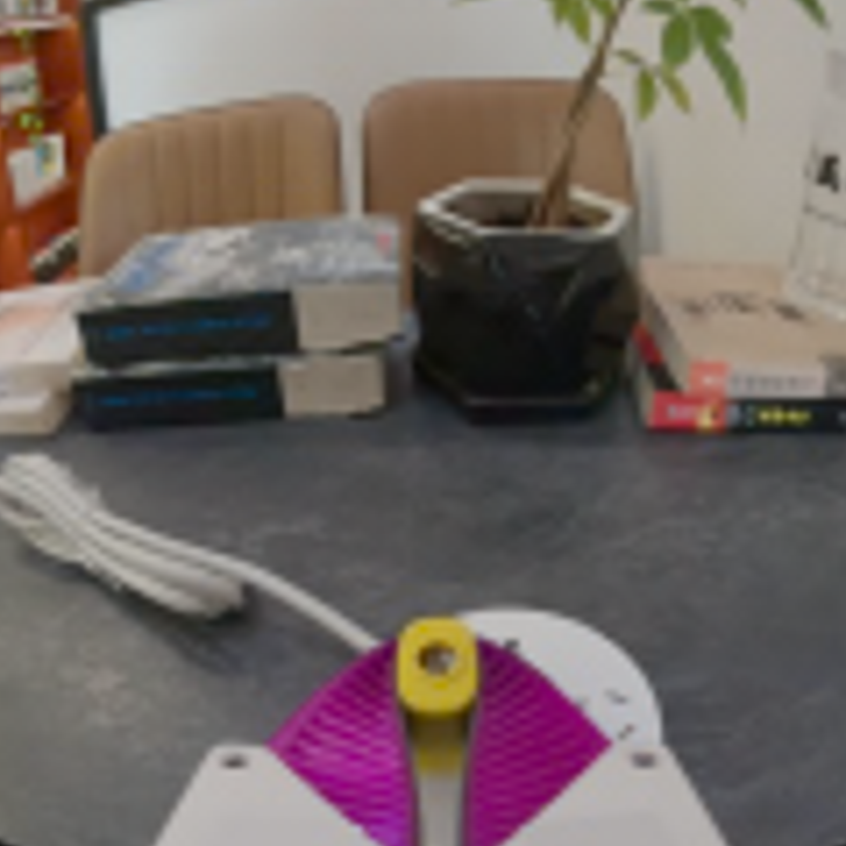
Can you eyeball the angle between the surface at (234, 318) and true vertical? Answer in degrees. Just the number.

4

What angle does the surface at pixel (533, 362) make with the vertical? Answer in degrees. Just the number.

8

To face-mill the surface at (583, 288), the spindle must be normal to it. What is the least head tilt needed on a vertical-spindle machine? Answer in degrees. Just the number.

90

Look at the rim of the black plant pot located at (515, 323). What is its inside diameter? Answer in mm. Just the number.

108

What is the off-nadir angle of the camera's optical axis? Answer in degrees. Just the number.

55

